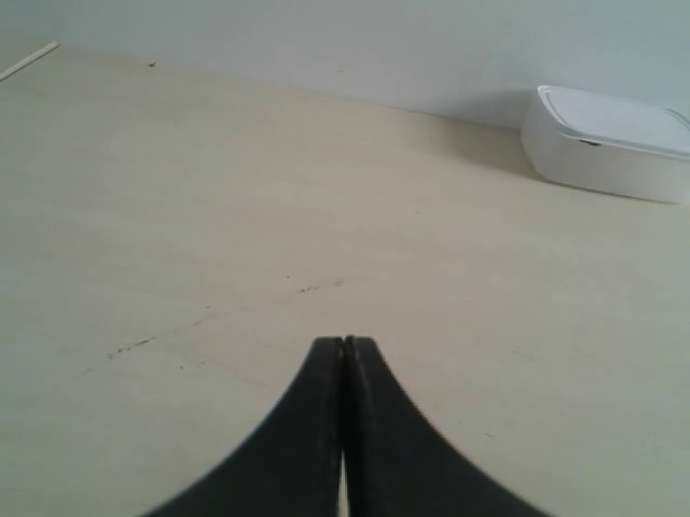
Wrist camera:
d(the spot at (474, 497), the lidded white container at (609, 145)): 54.1 centimeters
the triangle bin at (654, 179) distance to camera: no triangle bin visible
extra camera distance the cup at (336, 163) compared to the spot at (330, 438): not found
